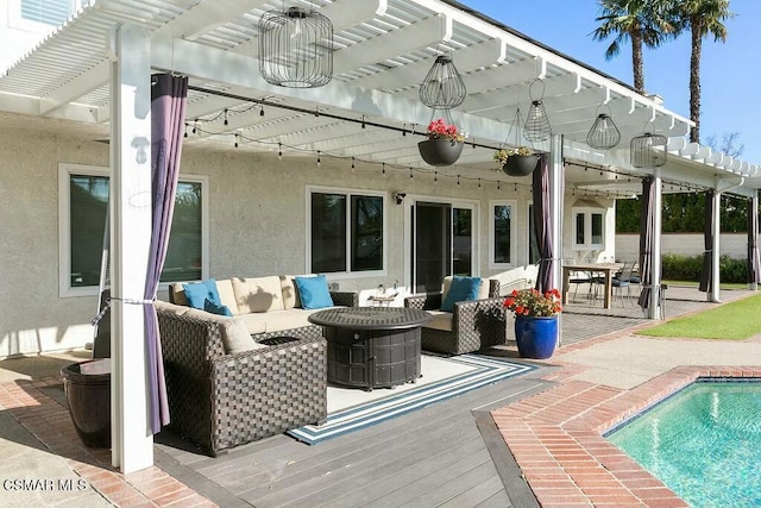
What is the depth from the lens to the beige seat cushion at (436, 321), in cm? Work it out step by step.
Edge pixels: (423, 324), (452, 328)
True size parallel to the image plane ≈ 38.4 cm
Size in the image = √((452 − 423)² + (328 − 324)²) = 29 px
Focal length ≈ 530 px
Depth = focal length × true size ÷ size in the image = 530 × 38.4 ÷ 29 = 701.8 cm
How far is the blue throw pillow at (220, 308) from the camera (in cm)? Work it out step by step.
Edge pixels: (204, 304), (232, 314)
True size parallel to the image plane ≈ 32.4 cm
Size in the image = √((232 − 204)² + (314 − 304)²) = 30 px
Depth = focal length × true size ÷ size in the image = 530 × 32.4 ÷ 30 = 572.4 cm
